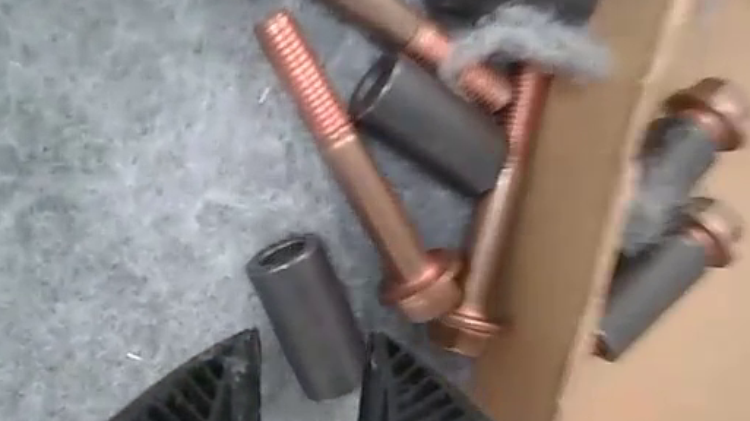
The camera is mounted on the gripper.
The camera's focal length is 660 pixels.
Input: Next: overall length of the dark loose sleeve at [304, 317]. Tell me briefly.
Output: Approximately 0.04 m.
Input: Need depth of the dark loose sleeve at [304, 317] from the camera. Answer in a sentence.
Output: The dark loose sleeve at [304, 317] sits about 0.15 m away.
Input: I'm about to grab the dark loose sleeve at [304, 317]. How wide is it? Tell me briefly.
Output: Somewhere near 0.02 m.
Input: What's the camera's distance to the cardboard box at [592, 173]? Answer in a sentence.
Output: The camera is 0.14 m from the cardboard box at [592, 173].
Input: Measure the cardboard box at [592, 173] to the dark loose sleeve at [304, 317], straight line. Answer in a sentence.
Output: The distance is about 0.07 m.
